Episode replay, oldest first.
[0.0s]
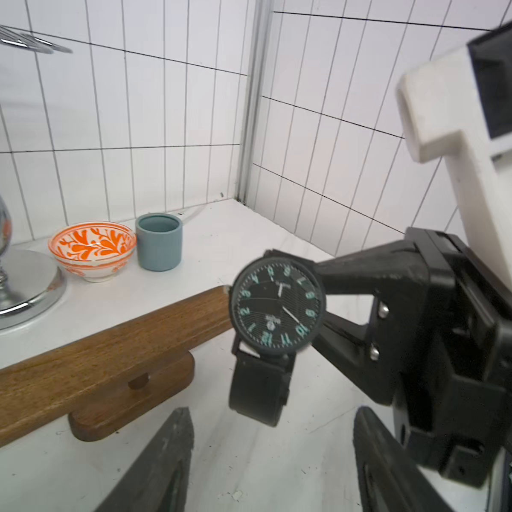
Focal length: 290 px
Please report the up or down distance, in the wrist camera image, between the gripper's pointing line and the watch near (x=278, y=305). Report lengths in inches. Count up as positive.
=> 0.9
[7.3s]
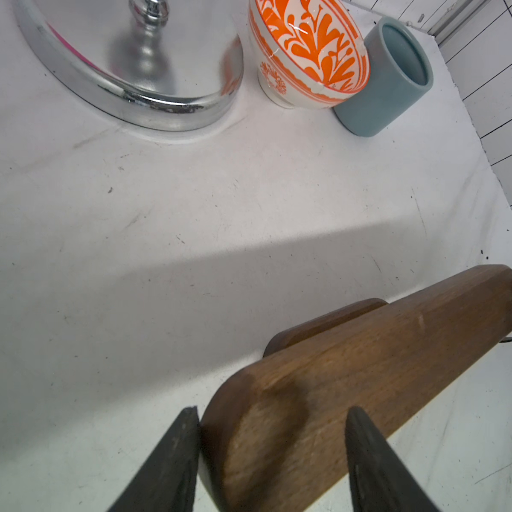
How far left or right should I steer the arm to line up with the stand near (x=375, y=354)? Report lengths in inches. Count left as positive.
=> -1.8
